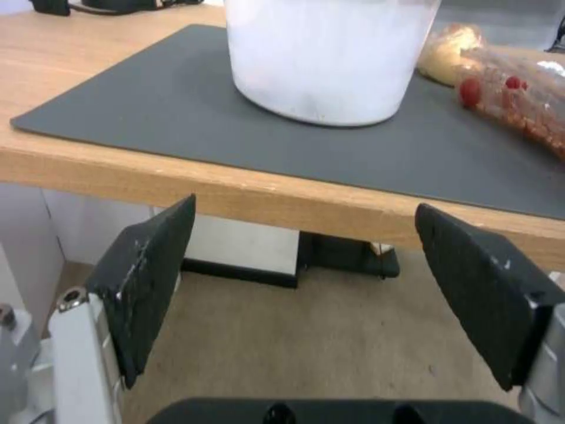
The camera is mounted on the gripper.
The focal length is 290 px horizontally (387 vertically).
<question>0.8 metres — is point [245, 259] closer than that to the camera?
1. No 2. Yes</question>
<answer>1.</answer>
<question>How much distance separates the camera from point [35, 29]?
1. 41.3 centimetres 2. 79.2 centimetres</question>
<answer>1.</answer>
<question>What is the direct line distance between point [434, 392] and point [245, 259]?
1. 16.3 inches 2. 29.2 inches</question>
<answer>2.</answer>
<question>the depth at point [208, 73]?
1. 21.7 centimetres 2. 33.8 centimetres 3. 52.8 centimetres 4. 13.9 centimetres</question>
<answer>2.</answer>
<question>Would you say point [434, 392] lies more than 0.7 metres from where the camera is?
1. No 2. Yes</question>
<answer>2.</answer>
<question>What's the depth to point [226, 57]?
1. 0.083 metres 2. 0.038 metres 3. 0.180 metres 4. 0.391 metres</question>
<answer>4.</answer>
